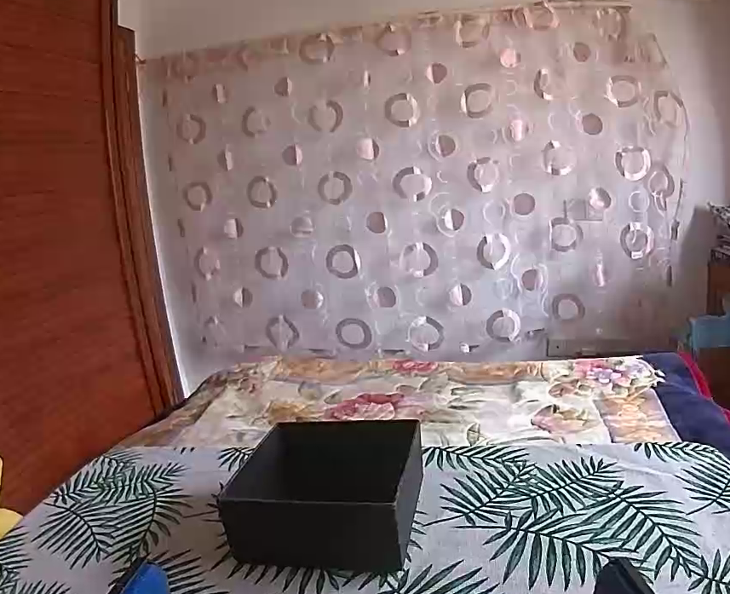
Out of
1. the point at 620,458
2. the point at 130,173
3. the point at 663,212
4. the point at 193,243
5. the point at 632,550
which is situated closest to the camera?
the point at 632,550

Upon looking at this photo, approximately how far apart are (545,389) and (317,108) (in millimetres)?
1518

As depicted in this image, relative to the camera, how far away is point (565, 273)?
2.094 m

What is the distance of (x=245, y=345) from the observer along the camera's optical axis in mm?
2428

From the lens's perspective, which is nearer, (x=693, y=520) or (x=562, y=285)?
(x=693, y=520)

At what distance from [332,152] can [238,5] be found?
89.5 cm

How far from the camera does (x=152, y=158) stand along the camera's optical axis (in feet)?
7.642

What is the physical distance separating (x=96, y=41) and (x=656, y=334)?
232.5 centimetres

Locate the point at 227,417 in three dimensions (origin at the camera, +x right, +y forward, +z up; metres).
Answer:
(-0.347, 1.256, -0.290)

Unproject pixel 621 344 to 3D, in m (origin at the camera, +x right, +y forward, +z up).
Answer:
(1.096, 2.062, -0.163)

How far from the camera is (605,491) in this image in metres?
0.371

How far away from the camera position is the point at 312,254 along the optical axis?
7.519 feet

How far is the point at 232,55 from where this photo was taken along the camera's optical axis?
85.76 inches

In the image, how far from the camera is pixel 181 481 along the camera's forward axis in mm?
473

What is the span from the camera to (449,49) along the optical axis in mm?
2020

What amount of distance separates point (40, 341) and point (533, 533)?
1117mm

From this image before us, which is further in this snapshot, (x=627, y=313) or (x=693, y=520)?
(x=627, y=313)

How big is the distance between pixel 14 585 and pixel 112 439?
39.60 inches

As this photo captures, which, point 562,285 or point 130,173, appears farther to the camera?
point 562,285

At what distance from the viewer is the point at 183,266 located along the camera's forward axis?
94.74 inches

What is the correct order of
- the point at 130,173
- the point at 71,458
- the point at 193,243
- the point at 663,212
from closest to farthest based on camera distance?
the point at 71,458 < the point at 130,173 < the point at 663,212 < the point at 193,243

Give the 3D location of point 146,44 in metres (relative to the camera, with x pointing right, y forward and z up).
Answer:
(-1.060, 2.241, 1.312)

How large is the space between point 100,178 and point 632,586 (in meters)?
1.488
